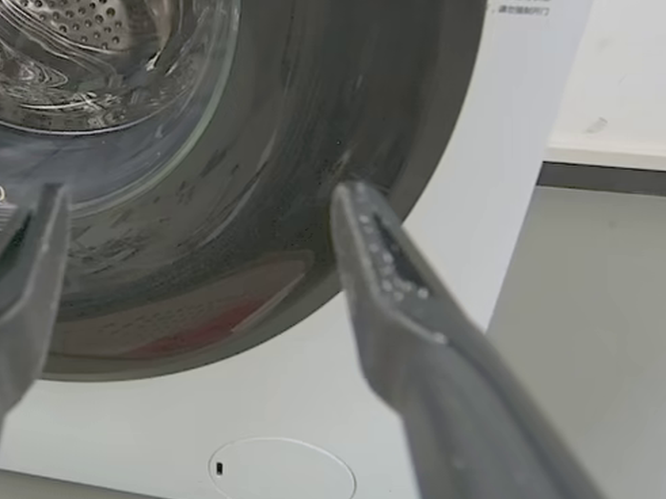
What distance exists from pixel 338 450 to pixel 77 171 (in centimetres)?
29.4

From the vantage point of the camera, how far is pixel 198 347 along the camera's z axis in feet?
1.275

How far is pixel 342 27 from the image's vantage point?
27.1cm

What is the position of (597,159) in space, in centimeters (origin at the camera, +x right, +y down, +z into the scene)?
(36.6, -13.1, 102.7)

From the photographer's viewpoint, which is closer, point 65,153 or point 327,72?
point 327,72

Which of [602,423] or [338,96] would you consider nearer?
[338,96]

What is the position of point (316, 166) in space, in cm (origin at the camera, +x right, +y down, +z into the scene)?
(-0.8, -3.8, 31.1)

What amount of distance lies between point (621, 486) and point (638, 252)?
1.266 feet

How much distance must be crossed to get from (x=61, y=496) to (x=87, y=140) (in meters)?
0.388

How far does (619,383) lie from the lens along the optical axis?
0.820 m

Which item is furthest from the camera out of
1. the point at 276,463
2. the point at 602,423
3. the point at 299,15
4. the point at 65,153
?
the point at 602,423

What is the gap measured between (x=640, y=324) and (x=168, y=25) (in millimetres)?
727

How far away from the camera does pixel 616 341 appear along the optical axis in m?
0.871

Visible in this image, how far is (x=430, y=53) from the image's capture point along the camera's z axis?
26.5 cm

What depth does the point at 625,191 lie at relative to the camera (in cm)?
108.6

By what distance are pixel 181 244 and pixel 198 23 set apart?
121mm

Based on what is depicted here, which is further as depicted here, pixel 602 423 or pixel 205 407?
pixel 602 423

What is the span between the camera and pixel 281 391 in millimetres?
495

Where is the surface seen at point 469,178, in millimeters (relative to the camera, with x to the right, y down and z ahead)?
(69, -38, 369)

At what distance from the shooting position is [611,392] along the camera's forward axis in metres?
0.810

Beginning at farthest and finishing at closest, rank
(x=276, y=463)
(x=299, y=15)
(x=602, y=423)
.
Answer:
(x=602, y=423)
(x=276, y=463)
(x=299, y=15)

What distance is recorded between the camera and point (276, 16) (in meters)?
0.282

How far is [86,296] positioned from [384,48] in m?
0.231
